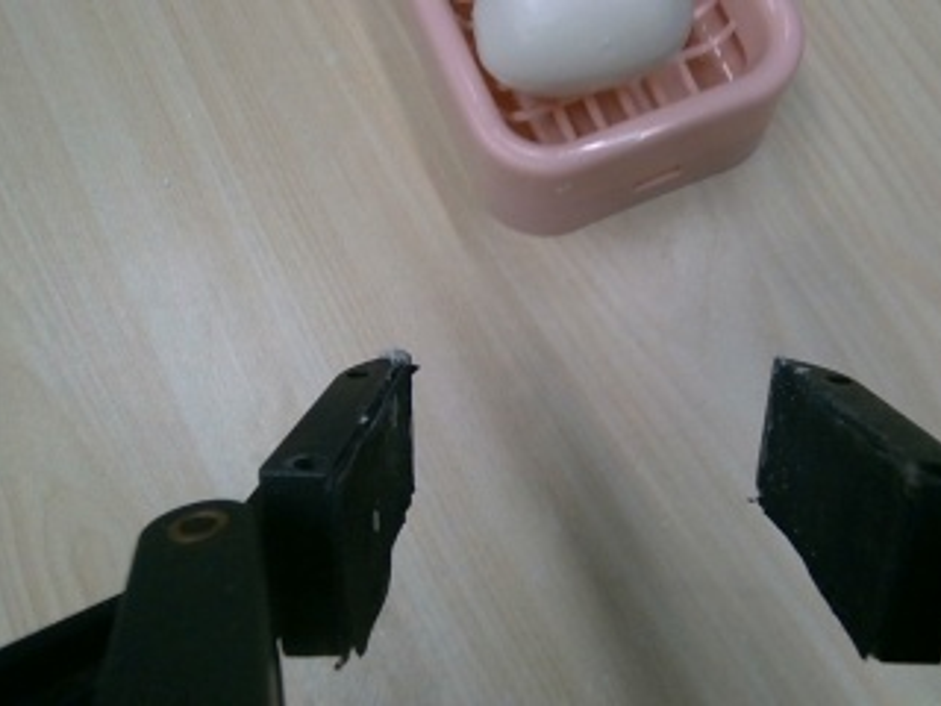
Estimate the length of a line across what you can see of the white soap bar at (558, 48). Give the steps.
True size: about 4.7 cm
Edge pixels: (477, 48), (680, 48)
Apparent size = 680 - 477 = 203 px
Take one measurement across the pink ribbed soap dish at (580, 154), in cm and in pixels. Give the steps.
True size: about 7.8 cm
Edge pixels: (454, 117), (768, 117)
Apparent size = 768 - 454 = 314 px
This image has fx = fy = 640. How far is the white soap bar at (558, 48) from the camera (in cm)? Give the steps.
Distance = focal length * true size / apparent size = 640 * 4.7 / 203 = 14.8 cm
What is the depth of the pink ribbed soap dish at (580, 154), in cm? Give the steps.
Distance = focal length * true size / apparent size = 640 * 7.8 / 314 = 15.9 cm
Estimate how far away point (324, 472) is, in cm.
6.8
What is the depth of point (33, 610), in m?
0.160
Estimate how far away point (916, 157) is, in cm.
17.9
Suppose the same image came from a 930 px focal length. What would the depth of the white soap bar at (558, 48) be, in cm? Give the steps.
Distance = focal length * true size / apparent size = 930 * 4.7 / 203 = 21.5 cm
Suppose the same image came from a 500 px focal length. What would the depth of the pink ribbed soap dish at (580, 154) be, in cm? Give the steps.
Distance = focal length * true size / apparent size = 500 * 7.8 / 314 = 12.4 cm
